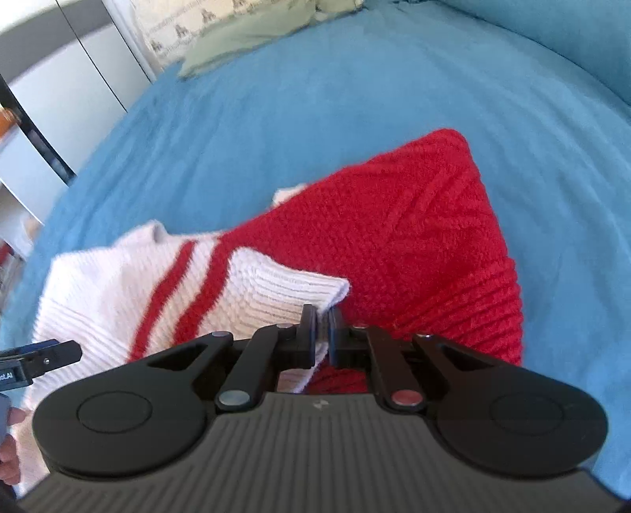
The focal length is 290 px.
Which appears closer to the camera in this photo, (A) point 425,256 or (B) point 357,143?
(A) point 425,256

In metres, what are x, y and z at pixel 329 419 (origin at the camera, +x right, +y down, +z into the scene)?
(0.001, 0.034, 0.053)

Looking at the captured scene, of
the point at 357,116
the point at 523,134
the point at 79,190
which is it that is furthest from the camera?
the point at 79,190

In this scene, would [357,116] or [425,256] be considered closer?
[425,256]

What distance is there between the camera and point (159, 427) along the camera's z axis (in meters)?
0.045

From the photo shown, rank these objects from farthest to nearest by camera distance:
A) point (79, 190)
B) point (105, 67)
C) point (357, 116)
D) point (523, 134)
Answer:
point (105, 67), point (79, 190), point (357, 116), point (523, 134)

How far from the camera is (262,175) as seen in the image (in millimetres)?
259

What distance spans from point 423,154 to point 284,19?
2.921ft

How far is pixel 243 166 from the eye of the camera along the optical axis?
0.925ft

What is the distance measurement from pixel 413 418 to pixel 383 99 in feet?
0.985

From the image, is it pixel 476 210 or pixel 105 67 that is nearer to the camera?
pixel 476 210

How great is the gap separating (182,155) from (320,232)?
32.8cm

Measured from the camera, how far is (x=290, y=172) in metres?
0.247

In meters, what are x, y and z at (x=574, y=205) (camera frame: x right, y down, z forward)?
(0.164, -0.032, 0.138)

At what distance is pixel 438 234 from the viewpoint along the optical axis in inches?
4.66

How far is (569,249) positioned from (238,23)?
3.408 ft

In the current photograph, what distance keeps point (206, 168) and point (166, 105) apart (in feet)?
1.687

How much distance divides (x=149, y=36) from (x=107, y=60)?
1.038 feet

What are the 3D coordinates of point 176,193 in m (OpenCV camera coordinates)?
(-0.168, -0.070, 0.304)

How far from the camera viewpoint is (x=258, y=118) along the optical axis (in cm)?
34.4

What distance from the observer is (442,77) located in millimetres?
270

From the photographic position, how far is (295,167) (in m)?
0.248

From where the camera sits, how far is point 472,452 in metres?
0.038
